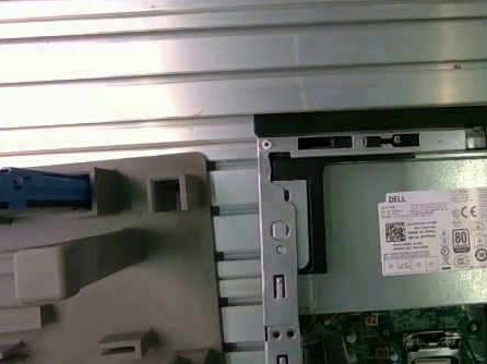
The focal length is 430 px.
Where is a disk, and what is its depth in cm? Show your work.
Location: (21, 187)
Edges: (20, 168), (20, 209)
Size in the image = 209 - 168 = 41 px
True size ≈ 2.4 cm
Depth = focal length × true size / size in the image = 430 × 2.4 / 41 = 25.2 cm
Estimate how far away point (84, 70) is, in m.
0.378
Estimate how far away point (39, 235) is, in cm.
36.6
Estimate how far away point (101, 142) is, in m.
0.377
